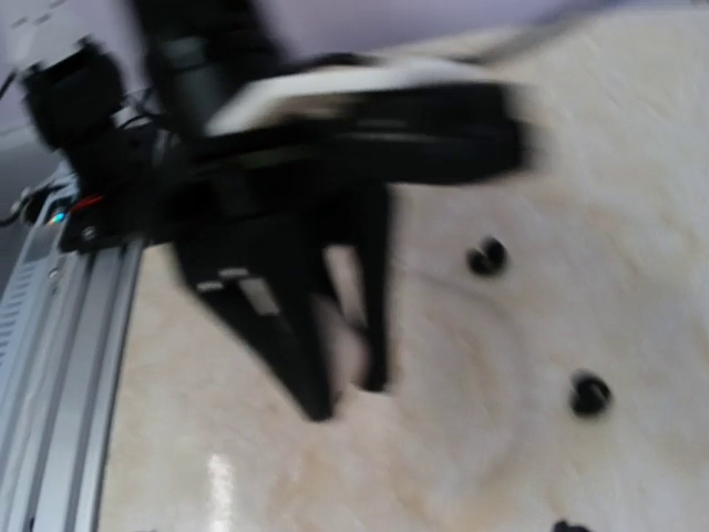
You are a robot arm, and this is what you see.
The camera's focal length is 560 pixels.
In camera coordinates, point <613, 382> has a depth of 12.0 in.
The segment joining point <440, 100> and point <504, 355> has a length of 9.4 in.
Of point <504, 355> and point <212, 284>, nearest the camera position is point <212, 284>.
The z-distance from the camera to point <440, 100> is 4.9 in.
